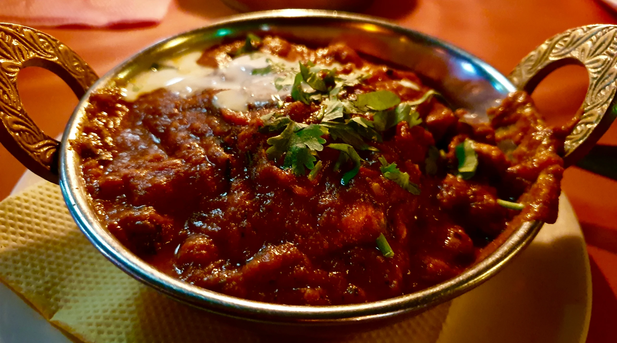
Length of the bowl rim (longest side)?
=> About 12.8 centimetres.
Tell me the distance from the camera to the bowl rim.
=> About 13.5 centimetres.
